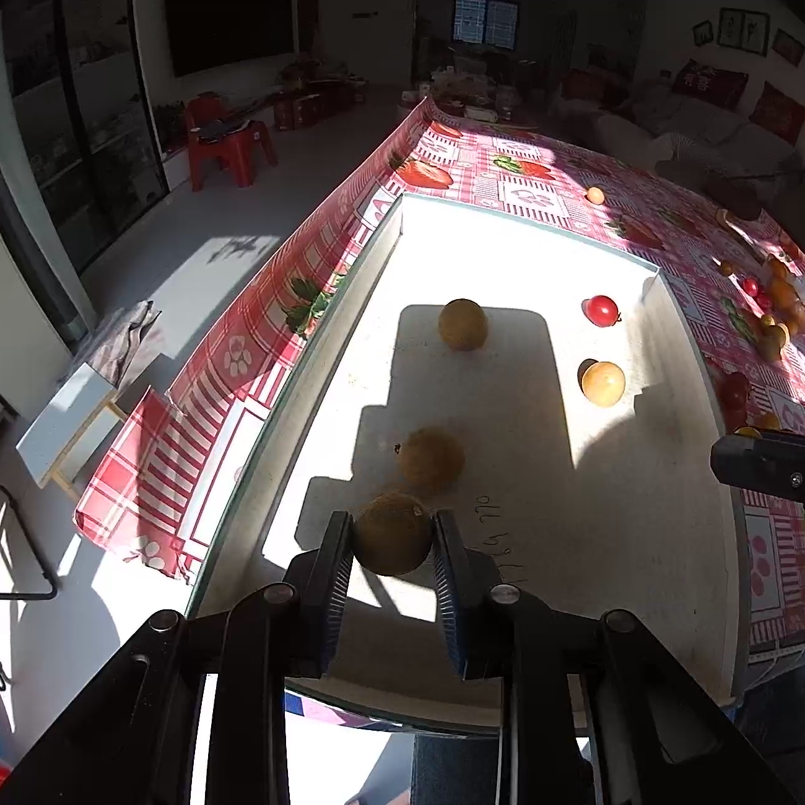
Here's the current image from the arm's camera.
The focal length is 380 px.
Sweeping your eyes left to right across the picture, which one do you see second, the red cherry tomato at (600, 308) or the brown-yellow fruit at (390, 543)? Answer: the red cherry tomato
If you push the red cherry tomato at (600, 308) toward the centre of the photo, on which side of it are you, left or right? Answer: right
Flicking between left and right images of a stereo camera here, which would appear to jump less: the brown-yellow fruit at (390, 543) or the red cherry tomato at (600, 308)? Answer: the red cherry tomato
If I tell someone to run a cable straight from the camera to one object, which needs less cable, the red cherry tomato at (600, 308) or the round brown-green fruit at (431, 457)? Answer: the round brown-green fruit
